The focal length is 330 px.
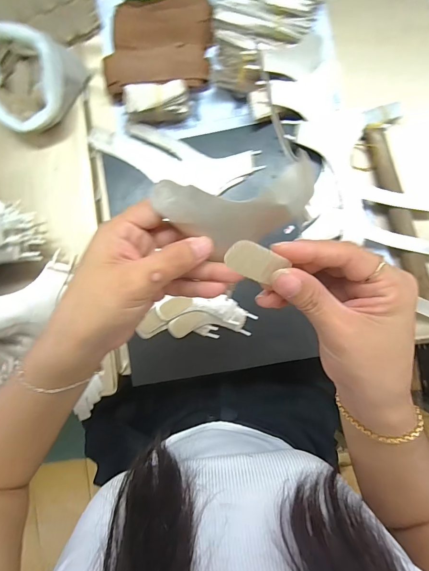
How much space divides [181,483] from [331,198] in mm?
349

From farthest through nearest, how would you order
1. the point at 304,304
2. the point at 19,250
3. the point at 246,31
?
the point at 246,31
the point at 19,250
the point at 304,304

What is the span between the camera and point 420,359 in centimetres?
94.1

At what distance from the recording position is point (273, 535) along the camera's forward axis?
0.669 ft

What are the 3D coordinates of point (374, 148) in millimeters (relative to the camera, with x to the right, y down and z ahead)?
(202, -174, 429)

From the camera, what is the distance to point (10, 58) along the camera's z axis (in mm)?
410

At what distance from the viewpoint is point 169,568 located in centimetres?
18.5

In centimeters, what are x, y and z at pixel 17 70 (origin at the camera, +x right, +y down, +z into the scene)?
(-25.5, -27.8, 41.8)

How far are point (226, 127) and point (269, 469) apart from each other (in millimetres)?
399

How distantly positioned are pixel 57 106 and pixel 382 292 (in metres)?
0.443

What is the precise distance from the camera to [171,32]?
0.433 metres

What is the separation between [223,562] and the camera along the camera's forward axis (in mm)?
195

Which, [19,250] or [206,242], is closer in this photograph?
[206,242]

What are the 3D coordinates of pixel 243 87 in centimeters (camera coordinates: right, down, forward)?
(3.6, -25.2, 42.4)

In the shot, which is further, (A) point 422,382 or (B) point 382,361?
(A) point 422,382

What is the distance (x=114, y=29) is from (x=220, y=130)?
0.199 metres

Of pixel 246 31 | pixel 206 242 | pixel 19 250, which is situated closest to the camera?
pixel 206 242

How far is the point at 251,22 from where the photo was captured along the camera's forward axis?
0.425 meters

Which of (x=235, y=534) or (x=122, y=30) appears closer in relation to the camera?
(x=235, y=534)

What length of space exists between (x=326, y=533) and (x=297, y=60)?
0.460 m

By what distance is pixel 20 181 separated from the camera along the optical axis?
1.451 ft

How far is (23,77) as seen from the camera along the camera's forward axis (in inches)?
16.63

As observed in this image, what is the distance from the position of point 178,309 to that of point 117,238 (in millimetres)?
207
